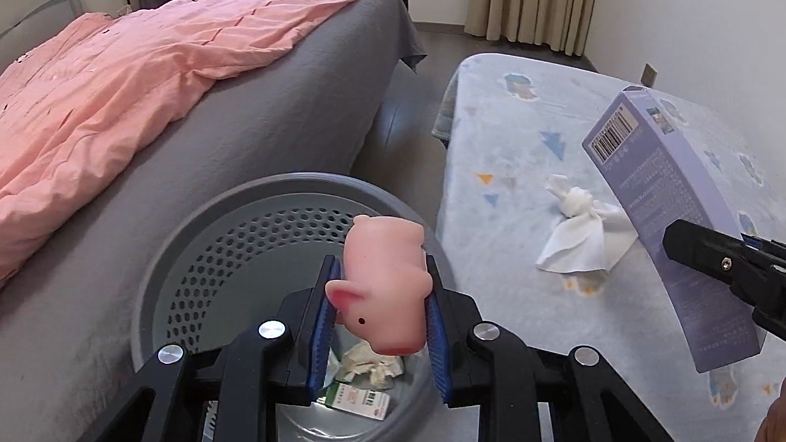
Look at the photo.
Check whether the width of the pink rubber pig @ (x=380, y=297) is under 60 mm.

Yes.

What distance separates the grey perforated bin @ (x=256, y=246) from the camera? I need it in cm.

I'd estimate 34.7 cm.

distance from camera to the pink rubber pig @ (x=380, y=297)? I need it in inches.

I'd estimate 3.6 in.

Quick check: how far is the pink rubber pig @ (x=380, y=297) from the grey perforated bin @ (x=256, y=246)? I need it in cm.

Estimated: 29.0 cm.

